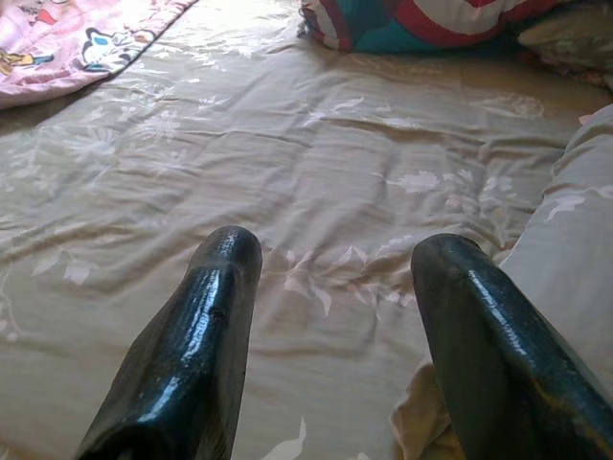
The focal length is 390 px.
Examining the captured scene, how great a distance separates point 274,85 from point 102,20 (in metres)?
0.459

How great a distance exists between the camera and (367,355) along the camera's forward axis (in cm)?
38.5

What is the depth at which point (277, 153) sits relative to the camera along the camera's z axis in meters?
0.608

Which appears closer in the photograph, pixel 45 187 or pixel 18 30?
pixel 45 187

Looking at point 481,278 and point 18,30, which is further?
point 18,30

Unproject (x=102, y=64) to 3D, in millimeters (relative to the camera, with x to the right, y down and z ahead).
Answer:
(-396, -320, 737)

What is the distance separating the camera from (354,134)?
0.656 metres

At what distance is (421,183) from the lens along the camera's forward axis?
580 mm

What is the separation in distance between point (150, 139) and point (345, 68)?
1.398ft

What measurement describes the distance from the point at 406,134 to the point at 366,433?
488mm

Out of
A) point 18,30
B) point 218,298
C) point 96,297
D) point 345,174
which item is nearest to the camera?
point 218,298

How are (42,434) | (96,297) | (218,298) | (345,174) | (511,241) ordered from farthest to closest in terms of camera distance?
(345,174)
(511,241)
(96,297)
(42,434)
(218,298)

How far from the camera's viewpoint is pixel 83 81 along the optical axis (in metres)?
0.686

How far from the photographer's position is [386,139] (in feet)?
2.132

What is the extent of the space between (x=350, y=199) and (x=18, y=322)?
0.408 meters

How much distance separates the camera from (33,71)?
697mm

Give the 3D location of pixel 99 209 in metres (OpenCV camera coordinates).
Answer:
(-0.274, -0.028, 0.502)

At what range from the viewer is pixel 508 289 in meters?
0.069

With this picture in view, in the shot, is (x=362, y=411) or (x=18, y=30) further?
(x=18, y=30)

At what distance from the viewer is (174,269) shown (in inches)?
17.44

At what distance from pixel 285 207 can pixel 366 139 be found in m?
0.215

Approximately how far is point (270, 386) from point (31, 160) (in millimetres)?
490

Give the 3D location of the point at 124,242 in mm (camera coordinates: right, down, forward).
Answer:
(-223, 15, 466)
